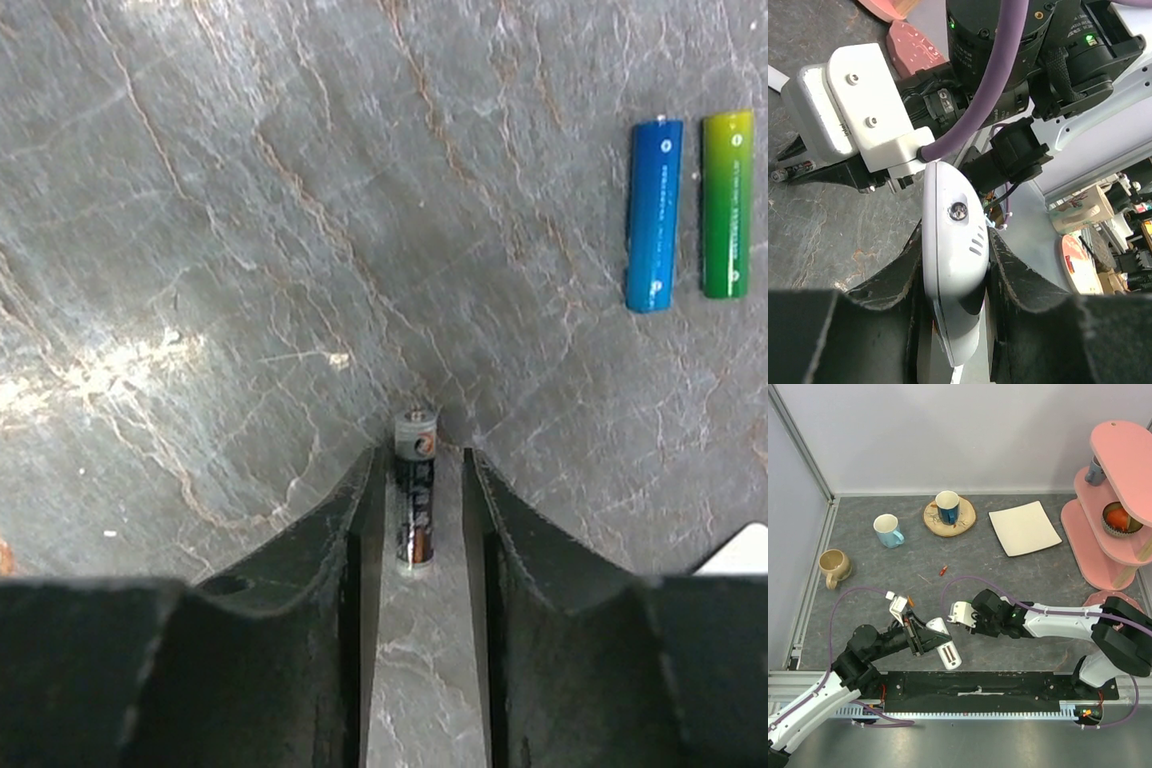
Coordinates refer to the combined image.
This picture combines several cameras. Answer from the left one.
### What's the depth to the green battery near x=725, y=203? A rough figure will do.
144 mm.

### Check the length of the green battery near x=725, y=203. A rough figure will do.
42 mm.

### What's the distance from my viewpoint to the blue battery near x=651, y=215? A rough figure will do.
141 mm.

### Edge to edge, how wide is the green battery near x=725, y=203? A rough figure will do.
11 mm.

